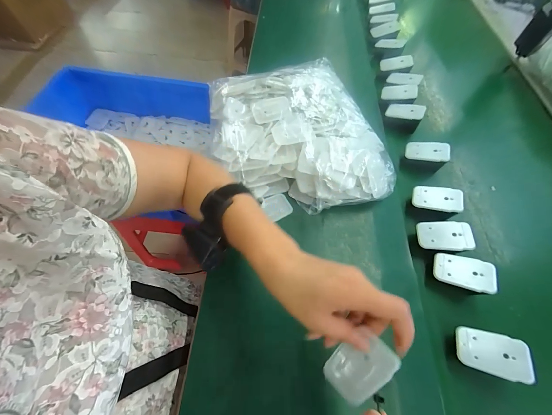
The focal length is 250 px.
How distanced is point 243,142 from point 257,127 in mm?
51

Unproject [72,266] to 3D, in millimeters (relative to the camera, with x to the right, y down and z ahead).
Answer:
(-150, 43, 181)

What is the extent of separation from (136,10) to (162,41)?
239 millimetres

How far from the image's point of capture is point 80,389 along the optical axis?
0.192 metres

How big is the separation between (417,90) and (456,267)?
35.8 cm

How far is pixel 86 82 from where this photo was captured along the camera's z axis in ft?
2.308

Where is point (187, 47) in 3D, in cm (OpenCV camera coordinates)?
(-59.6, -108.0, 166.5)

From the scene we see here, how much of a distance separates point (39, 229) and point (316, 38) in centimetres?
111.0

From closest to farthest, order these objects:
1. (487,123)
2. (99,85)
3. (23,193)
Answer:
(23,193), (487,123), (99,85)

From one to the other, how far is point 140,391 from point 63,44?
6.799 ft

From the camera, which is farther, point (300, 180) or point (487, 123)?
point (487, 123)

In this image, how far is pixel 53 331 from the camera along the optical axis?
0.606 ft

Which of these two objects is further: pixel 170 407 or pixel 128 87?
pixel 128 87

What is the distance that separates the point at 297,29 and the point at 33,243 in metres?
1.143

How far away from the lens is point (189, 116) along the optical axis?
790 millimetres

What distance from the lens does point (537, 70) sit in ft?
1.850

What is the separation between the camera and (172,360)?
324 millimetres

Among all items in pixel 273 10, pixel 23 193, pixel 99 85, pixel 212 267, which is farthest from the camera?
pixel 273 10

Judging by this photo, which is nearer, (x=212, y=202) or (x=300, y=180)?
(x=212, y=202)

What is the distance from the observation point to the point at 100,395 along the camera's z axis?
19.7cm

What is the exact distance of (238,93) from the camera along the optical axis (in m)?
0.462

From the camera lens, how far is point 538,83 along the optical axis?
569 mm

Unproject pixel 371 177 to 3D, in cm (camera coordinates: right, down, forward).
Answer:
(14.8, -4.6, 38.0)
